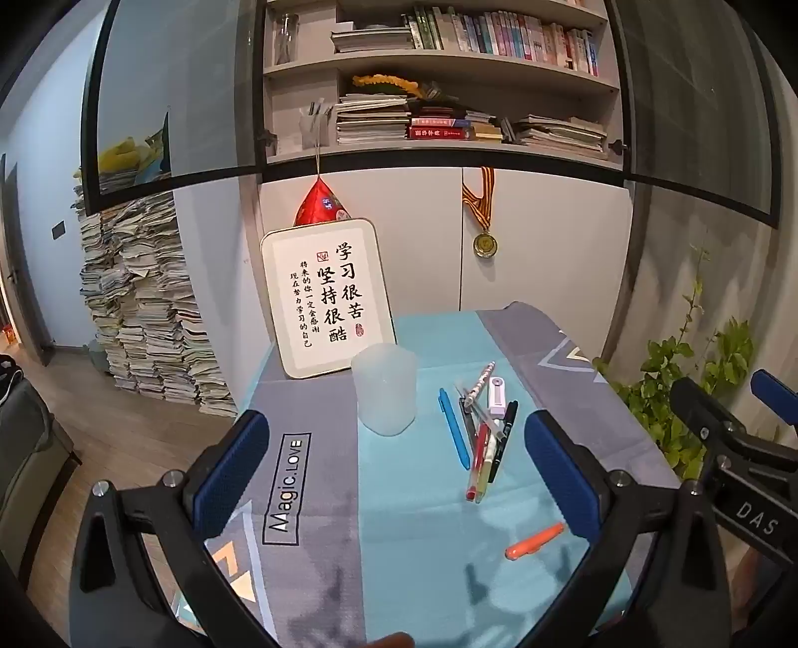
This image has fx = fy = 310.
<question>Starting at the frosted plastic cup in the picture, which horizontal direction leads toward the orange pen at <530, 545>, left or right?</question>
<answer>Right.</answer>
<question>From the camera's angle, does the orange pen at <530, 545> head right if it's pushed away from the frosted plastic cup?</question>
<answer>Yes.</answer>
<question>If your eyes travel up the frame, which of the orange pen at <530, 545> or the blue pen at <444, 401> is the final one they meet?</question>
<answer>The blue pen.</answer>
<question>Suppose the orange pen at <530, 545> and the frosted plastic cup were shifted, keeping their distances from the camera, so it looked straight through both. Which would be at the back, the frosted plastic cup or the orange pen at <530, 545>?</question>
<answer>The frosted plastic cup.</answer>
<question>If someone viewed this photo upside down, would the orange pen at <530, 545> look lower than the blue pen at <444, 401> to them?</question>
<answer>No.</answer>
